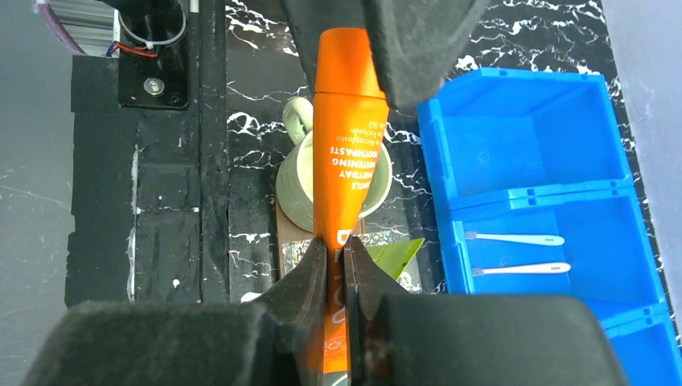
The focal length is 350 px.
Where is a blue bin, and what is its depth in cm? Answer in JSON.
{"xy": [519, 126], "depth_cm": 53.9}
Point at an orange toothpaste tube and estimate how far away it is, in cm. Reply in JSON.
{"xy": [349, 102], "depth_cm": 11.6}
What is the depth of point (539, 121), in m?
0.537
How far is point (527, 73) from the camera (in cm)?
41.1
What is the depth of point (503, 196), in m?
0.371
